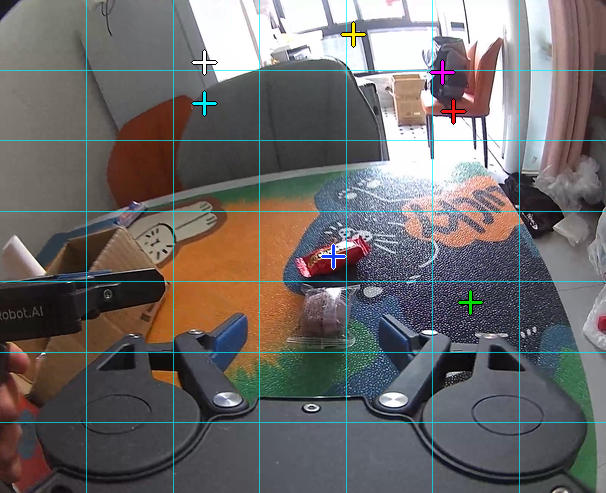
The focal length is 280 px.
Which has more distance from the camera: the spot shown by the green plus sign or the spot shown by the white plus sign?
The spot shown by the white plus sign.
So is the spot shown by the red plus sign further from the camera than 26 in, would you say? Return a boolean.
True
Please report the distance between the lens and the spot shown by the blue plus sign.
Roughly 10.5 in.
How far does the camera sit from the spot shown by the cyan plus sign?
Roughly 22.7 in.
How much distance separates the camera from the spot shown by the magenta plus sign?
Roughly 50.4 in.
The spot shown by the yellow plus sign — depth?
Roughly 88.1 in.
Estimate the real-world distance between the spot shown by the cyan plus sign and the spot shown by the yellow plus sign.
Roughly 101.3 in.
